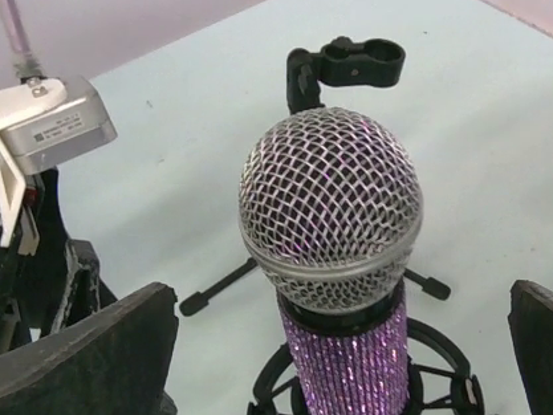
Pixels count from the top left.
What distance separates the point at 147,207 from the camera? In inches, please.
21.6 inches
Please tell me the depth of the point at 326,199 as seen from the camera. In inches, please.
5.6 inches
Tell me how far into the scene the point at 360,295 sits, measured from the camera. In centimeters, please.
15.2 centimeters
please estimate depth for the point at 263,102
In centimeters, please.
63.1 centimeters
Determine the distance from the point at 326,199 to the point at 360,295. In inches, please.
1.1 inches
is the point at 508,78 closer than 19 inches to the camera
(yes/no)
no
